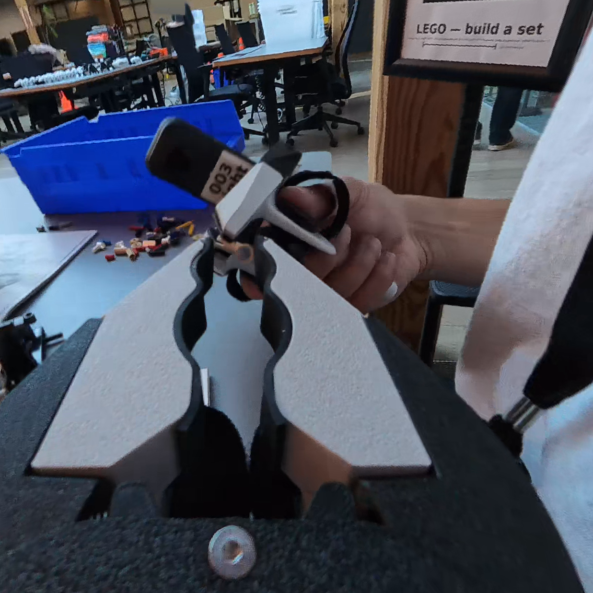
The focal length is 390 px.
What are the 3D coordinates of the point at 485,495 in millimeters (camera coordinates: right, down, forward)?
(28, 30, 66)

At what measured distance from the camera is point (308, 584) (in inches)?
1.93

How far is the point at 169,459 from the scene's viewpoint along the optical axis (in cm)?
6.8

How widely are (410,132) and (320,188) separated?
2.176ft

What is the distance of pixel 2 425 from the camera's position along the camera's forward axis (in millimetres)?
63

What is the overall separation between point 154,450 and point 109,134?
0.730m

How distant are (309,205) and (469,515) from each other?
6.46 inches

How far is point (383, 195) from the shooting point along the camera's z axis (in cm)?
28.4

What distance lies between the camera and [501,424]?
0.690 ft

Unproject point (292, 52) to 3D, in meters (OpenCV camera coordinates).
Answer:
(-0.055, -1.629, 2.523)

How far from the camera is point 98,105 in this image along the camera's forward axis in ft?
12.542

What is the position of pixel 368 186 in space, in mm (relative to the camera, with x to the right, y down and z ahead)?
(47, -78, 277)

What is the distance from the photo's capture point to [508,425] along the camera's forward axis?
0.206 metres

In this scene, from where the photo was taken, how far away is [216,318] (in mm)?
318

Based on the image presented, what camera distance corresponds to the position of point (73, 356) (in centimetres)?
7.8

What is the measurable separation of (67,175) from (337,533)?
1.879 feet

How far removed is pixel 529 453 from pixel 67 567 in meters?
0.206
